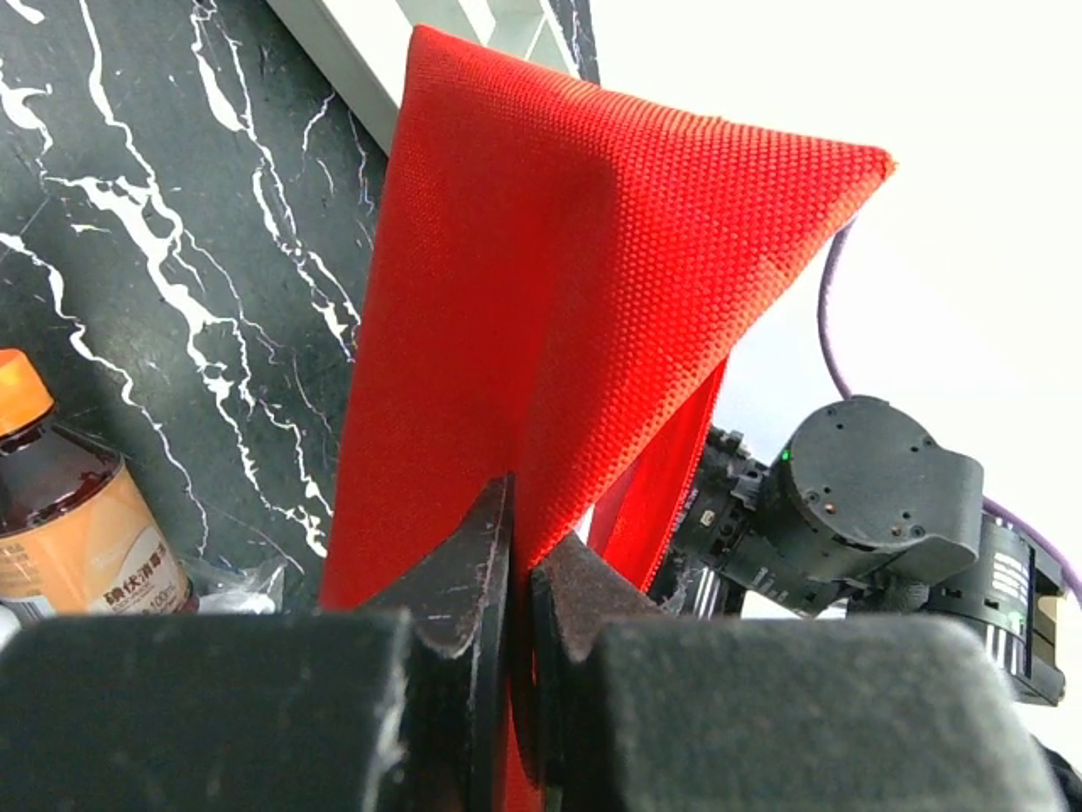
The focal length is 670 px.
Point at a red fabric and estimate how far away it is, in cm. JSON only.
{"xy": [584, 241], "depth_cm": 10.4}
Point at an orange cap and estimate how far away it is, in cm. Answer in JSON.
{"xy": [36, 398], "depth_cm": 17.6}
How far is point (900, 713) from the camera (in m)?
0.030
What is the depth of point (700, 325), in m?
0.091
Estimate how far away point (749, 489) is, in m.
0.301
